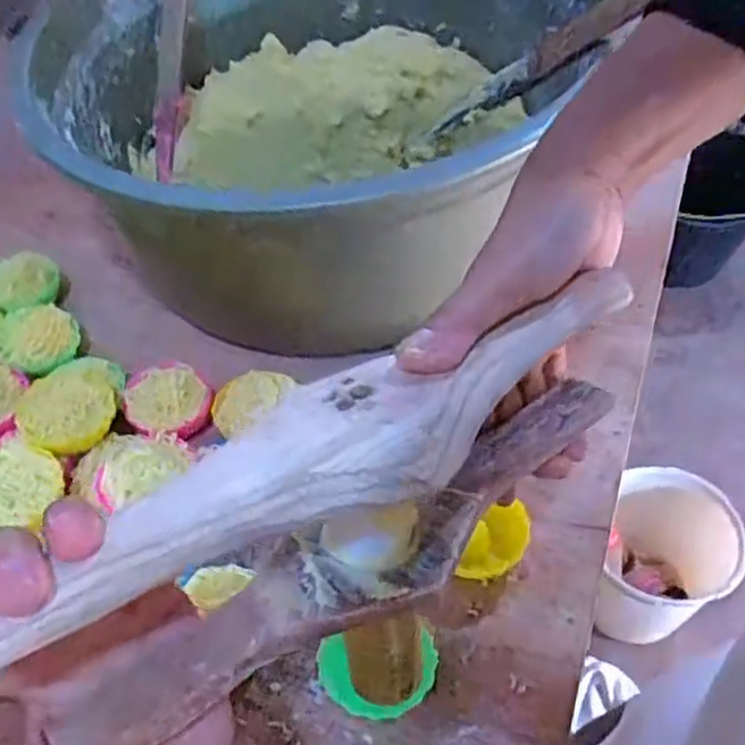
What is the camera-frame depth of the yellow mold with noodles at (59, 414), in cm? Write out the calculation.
Edge pixels: (14, 409), (117, 408)
Real size across the view ≈ 6.8 cm
Size in the image = √((117 − 14)² + (409 − 408)²) = 103 px
Focal length ≈ 750 px
Distance = focal length × real size ÷ size in the image = 750 × 6.8 ÷ 103 = 49.5 cm
